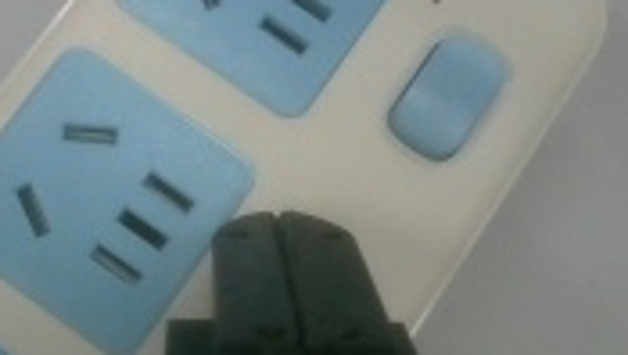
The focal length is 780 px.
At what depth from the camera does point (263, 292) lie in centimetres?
7.9

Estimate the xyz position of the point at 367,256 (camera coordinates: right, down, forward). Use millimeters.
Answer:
(7, 11, 106)

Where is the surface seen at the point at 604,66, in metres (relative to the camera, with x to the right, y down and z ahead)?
(0.055, -0.021, 0.161)

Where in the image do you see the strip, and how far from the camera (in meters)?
(95, 202), 0.105 meters

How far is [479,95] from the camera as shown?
11.3 centimetres

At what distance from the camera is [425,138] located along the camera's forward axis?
11.0 centimetres

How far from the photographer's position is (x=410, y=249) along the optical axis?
0.351 feet

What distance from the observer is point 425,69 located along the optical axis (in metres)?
0.113

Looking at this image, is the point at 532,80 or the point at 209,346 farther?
the point at 532,80

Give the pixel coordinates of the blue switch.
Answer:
(446,98)

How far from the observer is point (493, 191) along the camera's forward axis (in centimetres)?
11.1

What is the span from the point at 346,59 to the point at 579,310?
71 millimetres

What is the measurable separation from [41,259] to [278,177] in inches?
1.36

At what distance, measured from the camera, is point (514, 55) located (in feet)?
0.379

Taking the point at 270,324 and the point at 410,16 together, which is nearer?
the point at 270,324

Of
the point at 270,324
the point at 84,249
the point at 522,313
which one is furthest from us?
the point at 522,313

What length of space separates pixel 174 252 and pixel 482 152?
0.044 m

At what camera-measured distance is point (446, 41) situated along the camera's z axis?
0.114 meters
